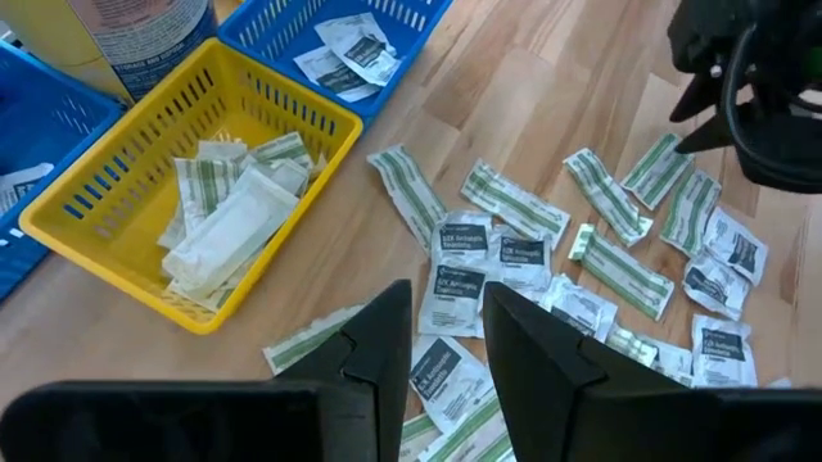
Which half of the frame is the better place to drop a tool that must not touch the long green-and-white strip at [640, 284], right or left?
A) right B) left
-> B
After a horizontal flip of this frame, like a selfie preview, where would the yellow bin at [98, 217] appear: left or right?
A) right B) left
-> A
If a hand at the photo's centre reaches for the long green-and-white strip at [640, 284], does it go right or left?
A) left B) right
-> B
